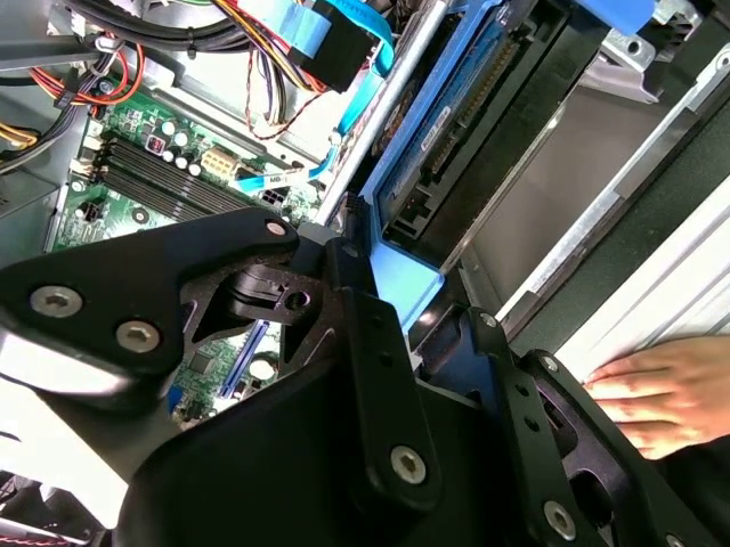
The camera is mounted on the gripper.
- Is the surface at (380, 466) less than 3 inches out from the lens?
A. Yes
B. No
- A
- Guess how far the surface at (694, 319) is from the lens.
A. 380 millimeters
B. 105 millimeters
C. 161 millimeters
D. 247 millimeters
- A
